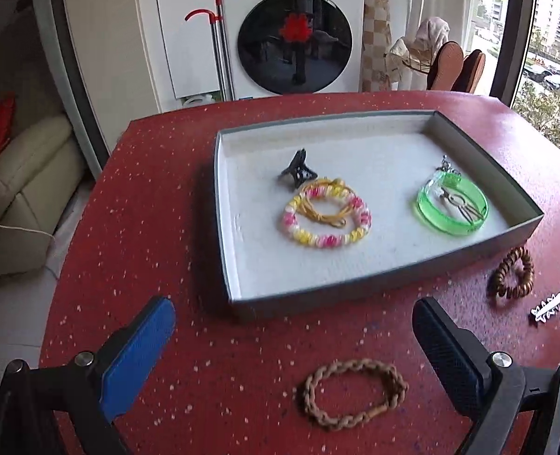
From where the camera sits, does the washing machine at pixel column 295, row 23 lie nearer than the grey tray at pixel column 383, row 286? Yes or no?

no

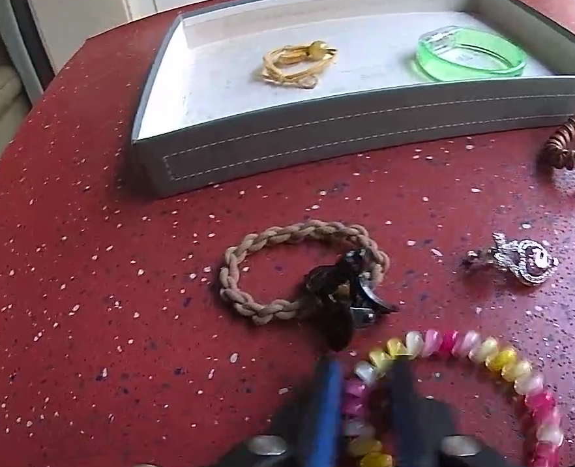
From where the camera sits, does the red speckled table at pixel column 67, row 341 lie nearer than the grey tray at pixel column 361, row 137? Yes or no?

yes

